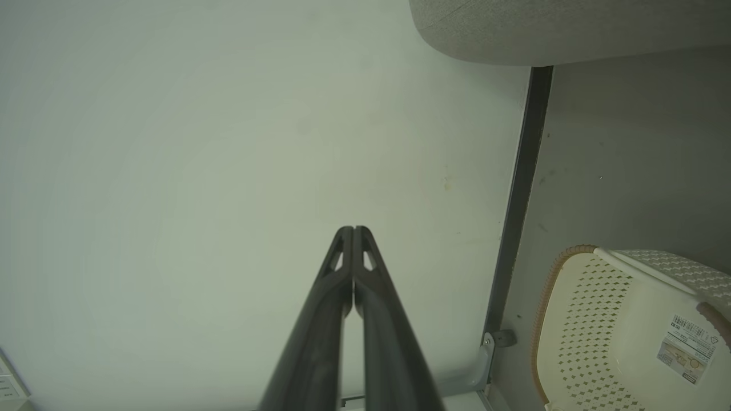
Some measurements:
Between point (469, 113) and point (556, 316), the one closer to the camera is point (556, 316).
